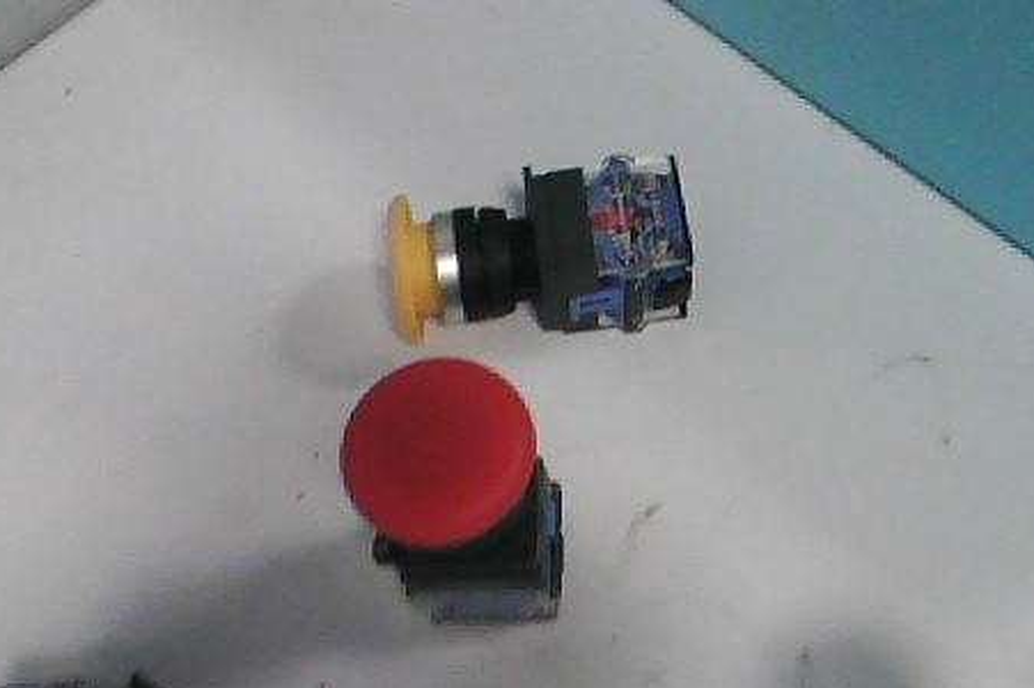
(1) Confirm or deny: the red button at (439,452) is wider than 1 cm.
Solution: Yes
